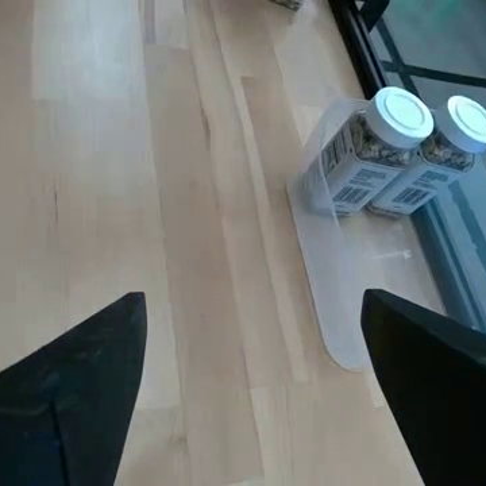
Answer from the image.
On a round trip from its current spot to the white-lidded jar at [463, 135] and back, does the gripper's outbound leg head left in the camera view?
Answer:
no
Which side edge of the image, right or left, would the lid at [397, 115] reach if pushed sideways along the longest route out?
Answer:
left
